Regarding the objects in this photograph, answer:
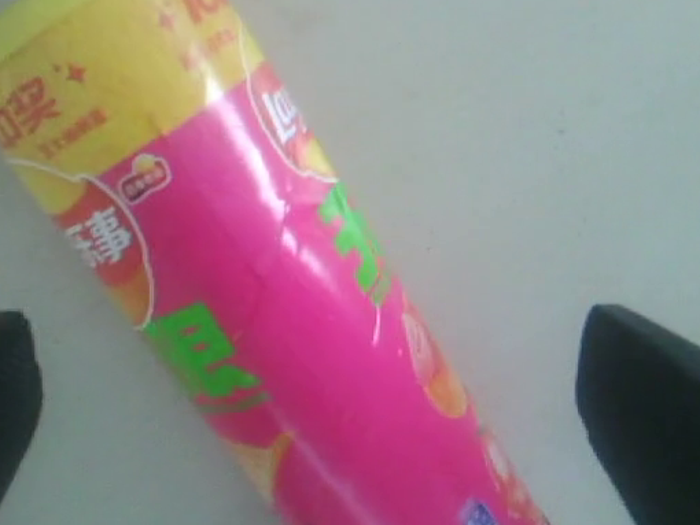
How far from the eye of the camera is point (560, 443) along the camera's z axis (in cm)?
26.0

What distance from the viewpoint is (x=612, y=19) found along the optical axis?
22.9cm

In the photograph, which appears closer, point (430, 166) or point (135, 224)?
point (135, 224)

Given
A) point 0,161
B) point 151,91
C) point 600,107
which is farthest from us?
point 600,107

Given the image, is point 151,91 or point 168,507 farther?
point 168,507

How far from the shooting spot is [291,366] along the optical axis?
0.157 metres

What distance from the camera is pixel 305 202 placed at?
154 millimetres

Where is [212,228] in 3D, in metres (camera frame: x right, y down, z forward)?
(-0.029, -0.007, 0.142)

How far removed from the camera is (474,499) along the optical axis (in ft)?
0.607

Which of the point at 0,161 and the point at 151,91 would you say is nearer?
the point at 151,91

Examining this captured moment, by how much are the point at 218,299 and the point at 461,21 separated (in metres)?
0.127

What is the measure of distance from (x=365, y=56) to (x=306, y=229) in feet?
0.266

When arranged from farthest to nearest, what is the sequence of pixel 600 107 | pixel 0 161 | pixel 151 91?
1. pixel 600 107
2. pixel 0 161
3. pixel 151 91

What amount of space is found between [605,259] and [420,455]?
115mm

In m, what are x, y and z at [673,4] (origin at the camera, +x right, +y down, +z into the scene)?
(0.109, -0.087, 0.234)

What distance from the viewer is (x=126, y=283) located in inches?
5.84

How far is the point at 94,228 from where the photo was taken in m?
0.141

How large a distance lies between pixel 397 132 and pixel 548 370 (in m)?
0.104

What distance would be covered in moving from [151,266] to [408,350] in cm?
6.9

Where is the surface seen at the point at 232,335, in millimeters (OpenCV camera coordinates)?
(-26, 16, 151)

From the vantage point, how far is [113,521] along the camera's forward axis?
0.223 meters

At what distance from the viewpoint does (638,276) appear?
0.829ft

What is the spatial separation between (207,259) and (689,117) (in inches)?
7.35
